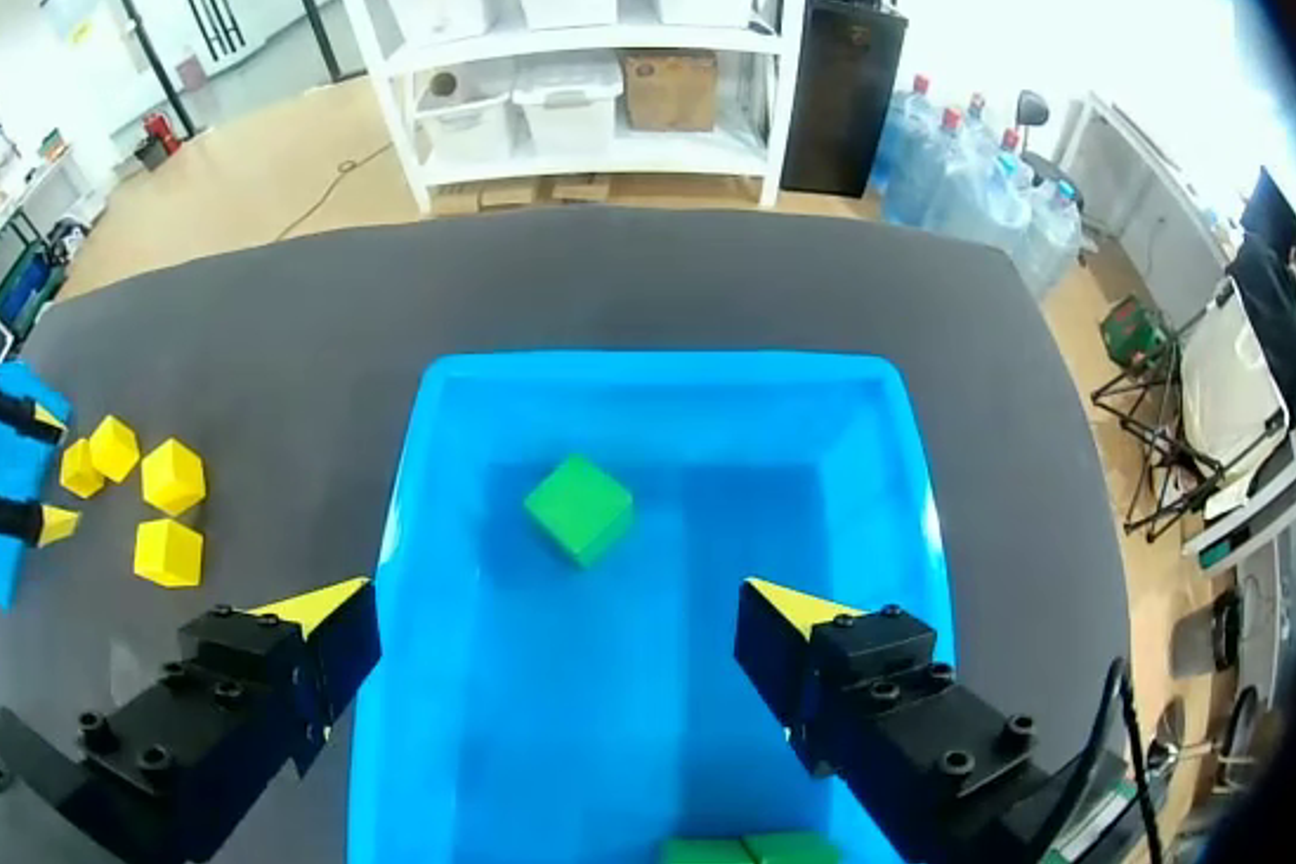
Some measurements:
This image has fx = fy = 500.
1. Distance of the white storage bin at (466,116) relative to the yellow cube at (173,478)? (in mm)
approx 1310 mm
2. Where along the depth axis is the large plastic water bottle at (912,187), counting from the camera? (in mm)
1086 mm or so.
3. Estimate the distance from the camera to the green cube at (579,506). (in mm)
That's 180 mm.
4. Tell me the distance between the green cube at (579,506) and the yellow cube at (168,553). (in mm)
Best guess: 221 mm.
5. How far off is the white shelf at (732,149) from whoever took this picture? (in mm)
That's 1273 mm.
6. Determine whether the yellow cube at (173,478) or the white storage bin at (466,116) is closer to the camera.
The yellow cube is closest.
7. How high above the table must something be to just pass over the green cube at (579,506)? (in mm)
Its top is 36 mm up.
